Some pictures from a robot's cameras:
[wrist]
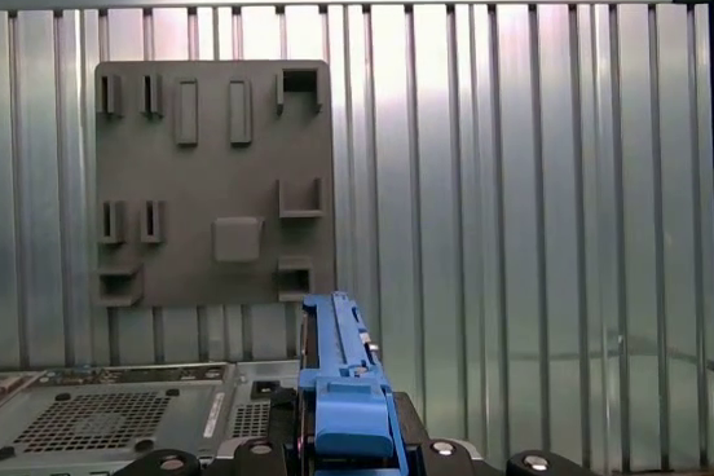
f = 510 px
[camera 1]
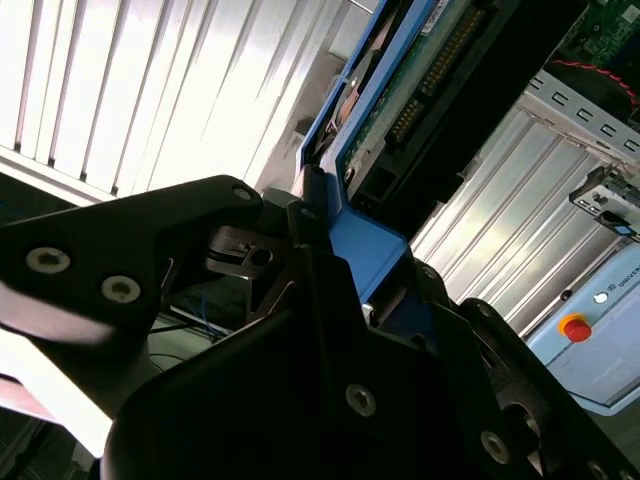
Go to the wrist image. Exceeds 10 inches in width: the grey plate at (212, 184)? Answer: No.
